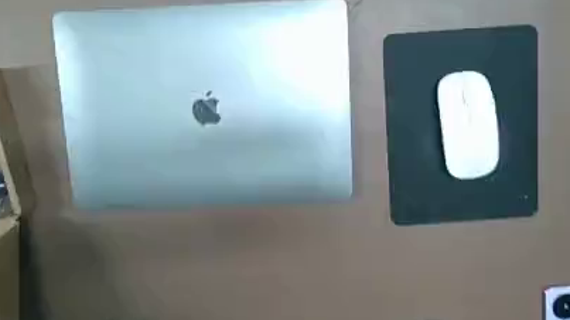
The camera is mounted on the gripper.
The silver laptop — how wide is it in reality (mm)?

211 mm

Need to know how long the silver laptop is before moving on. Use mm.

304 mm

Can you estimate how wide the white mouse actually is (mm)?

56 mm

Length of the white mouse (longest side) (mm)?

113 mm

